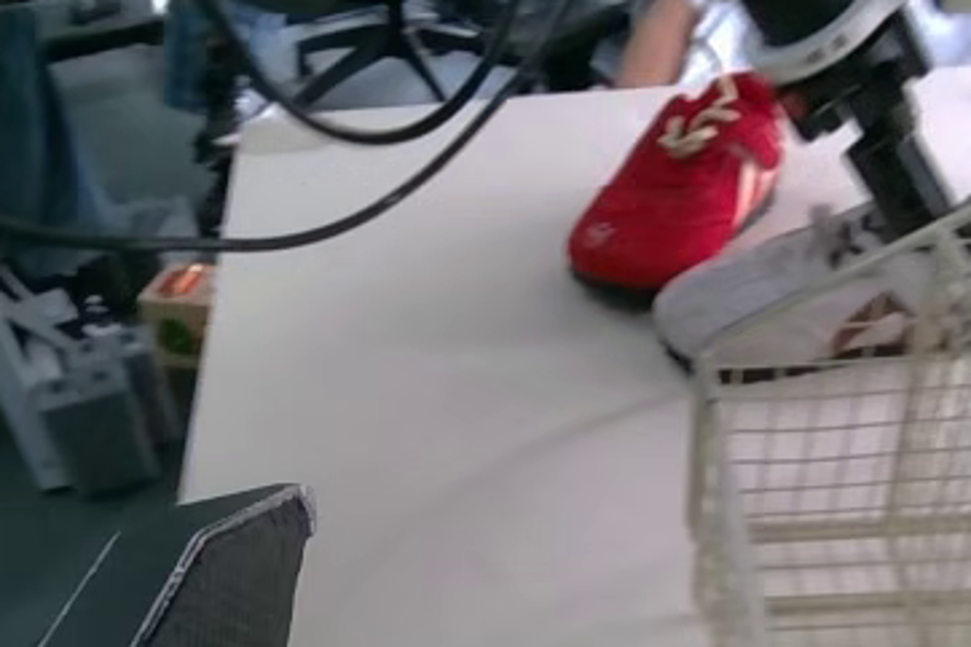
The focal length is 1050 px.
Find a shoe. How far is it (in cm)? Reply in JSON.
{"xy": [696, 178], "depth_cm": 50.8}
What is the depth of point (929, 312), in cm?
29.9
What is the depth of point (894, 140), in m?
0.419
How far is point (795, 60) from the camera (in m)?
0.393
